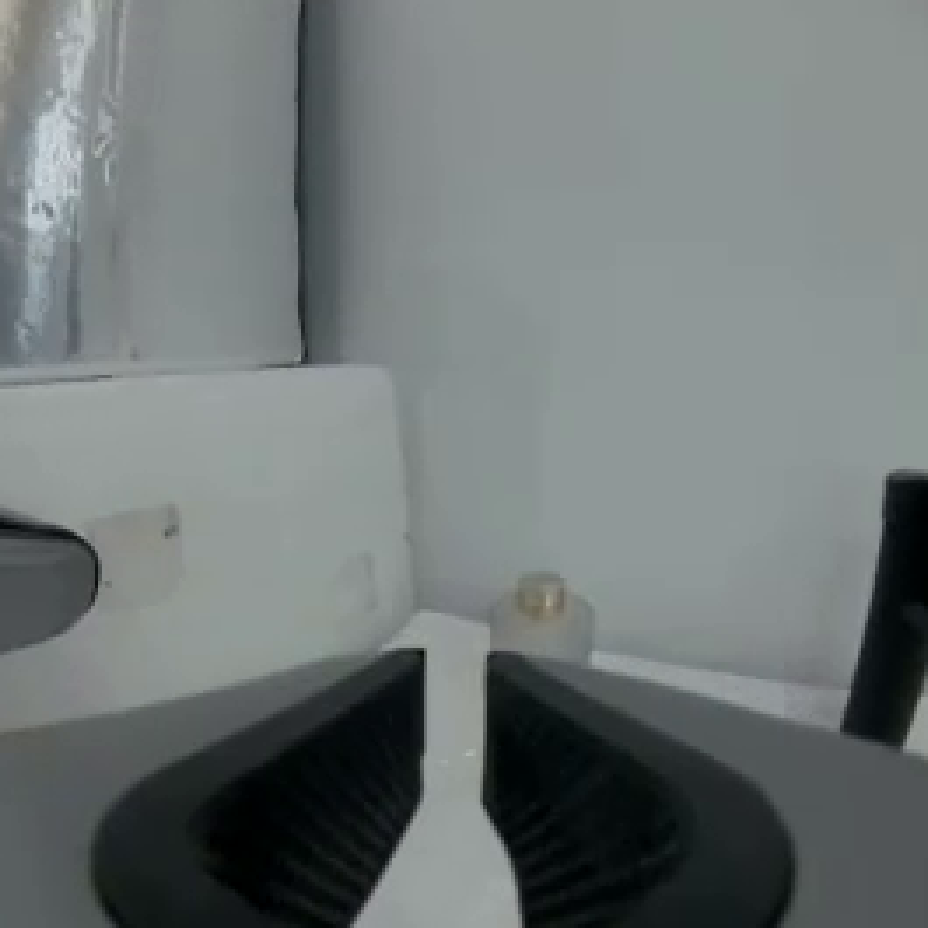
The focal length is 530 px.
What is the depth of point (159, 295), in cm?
34.0
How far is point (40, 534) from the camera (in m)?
0.119
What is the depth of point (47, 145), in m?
0.264
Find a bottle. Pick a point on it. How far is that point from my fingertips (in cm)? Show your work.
Where the fingertips would meet: at (422, 648), depth: about 10.7 cm
Bottle: at (541, 607), depth: about 31.4 cm
Forward = object depth - fingertip depth = 31.4 - 10.7 = 20.7 cm
Right of the fingertips: about 6.1 cm
Down from the fingertips: about 7.6 cm
Distance = sqrt(forward^2 + right^2 + down^2) = sqrt(20.7^2 + 6.1^2 + 7.6^2) = 22.9 cm
